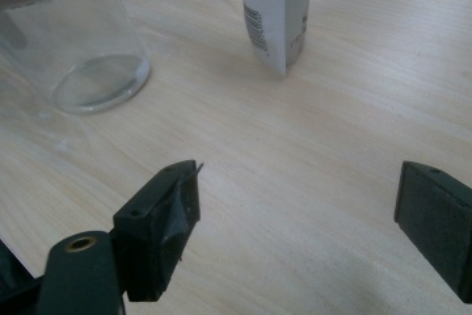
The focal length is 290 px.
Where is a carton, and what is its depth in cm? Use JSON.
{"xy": [278, 32], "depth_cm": 18.3}
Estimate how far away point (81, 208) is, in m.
0.157
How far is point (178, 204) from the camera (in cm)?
7.9
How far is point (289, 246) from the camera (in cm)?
13.4
